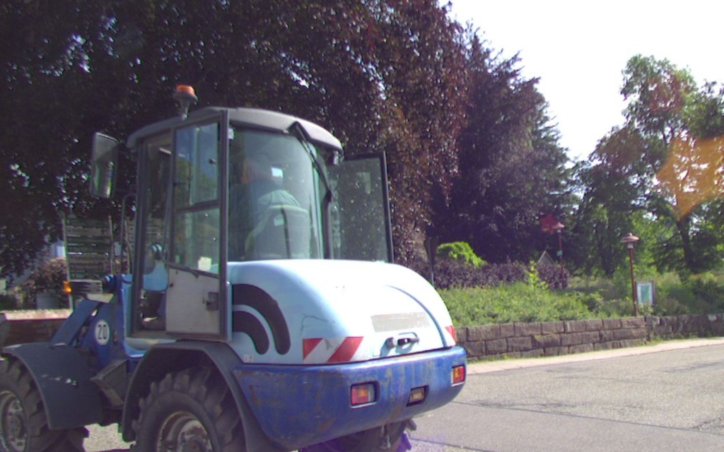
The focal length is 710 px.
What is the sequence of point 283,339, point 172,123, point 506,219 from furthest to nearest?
1. point 506,219
2. point 172,123
3. point 283,339

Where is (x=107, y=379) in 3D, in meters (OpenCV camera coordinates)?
(-1.87, 1.12, 5.48)

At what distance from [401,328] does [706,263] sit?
225 feet

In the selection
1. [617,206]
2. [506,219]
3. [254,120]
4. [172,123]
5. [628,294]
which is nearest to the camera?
[254,120]

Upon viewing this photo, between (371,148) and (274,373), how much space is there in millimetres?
2286

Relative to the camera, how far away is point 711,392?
8987mm

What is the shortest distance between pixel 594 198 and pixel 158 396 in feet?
223

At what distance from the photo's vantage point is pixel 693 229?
65287mm

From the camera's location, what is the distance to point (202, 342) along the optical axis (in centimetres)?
443

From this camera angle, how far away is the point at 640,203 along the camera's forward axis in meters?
66.7

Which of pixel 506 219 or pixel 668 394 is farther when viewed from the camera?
pixel 506 219

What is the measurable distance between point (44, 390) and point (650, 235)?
78.2 m

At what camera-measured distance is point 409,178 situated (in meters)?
5.37

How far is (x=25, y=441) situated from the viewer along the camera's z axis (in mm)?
7602

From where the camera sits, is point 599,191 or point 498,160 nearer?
point 498,160

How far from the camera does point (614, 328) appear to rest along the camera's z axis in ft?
65.3

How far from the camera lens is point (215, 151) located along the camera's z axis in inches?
181

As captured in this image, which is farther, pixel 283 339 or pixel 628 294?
pixel 628 294

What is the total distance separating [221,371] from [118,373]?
49.9 inches

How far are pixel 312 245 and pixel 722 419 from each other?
5264mm

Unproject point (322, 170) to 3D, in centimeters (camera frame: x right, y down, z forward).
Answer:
(-25, -35, 490)

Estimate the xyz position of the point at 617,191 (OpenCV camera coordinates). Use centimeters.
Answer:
(2449, -343, 6574)

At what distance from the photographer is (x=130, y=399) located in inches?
212
